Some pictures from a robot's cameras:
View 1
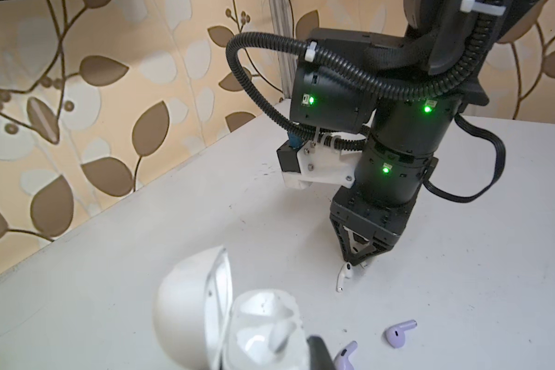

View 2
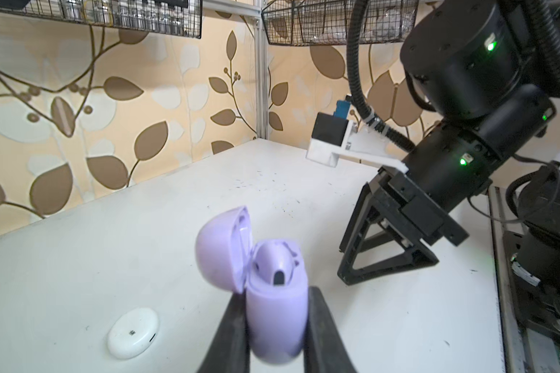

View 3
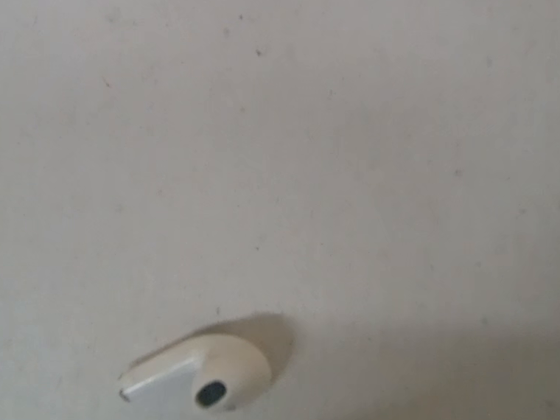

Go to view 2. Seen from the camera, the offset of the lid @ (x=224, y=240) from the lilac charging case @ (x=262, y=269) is 1.3 cm left, 0.8 cm up and 0.2 cm forward.
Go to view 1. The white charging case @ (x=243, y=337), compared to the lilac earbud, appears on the left side in the image.
